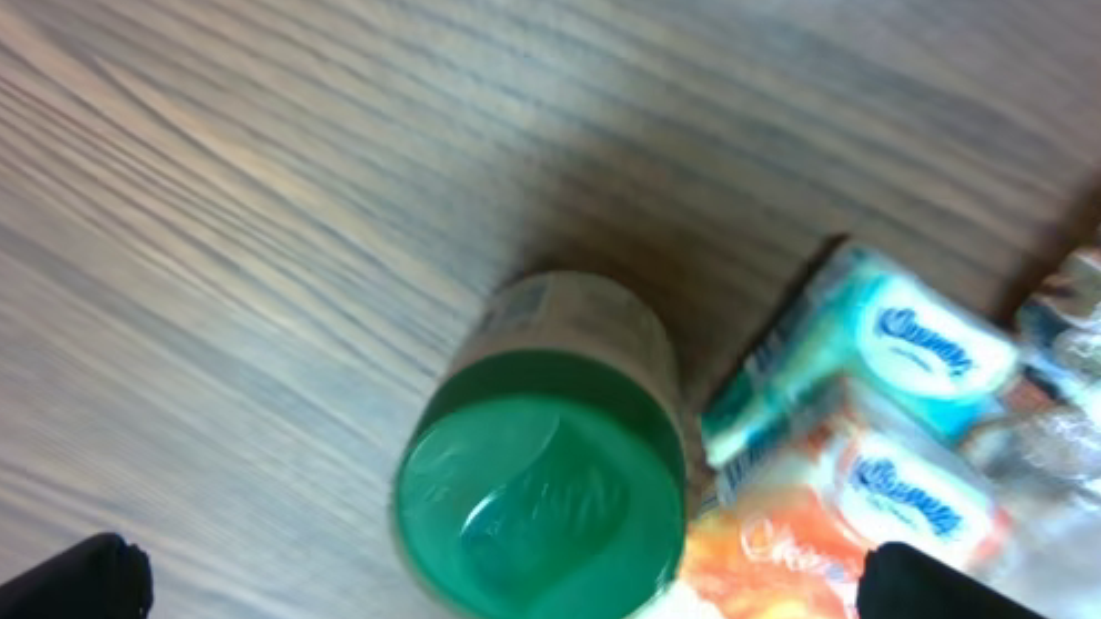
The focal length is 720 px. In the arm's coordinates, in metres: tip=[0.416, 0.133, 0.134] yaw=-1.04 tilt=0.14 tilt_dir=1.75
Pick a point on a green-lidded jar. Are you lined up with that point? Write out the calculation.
Green-lidded jar: at (540, 478)
Where the gripper would land: (558, 362)
Gap right in the picture ≈ -0.002 m
Gap up in the picture ≈ -0.021 m
Picture right, in the arm's axes = (cos(yaw), sin(yaw)) = (cos(-1.04), sin(-1.04)) = (0.506, -0.862)
Picture up, in the arm's axes = (-sin(yaw), cos(yaw)) = (0.862, 0.506)
Move = gap right · picture right + gap up · picture up = -0.002 · (0.506, -0.862) + (-0.021) · (0.862, 0.506) = (-0.019, -0.009) m
Target = tip + move = (0.416, 0.133) + (-0.019, -0.009) = (0.397, 0.124) m
Distance to move = √((-0.019)² + (-0.009)²) = 0.021 m
Lined up (within 0.02 m)? 0.021 ≥ 0.02, so no
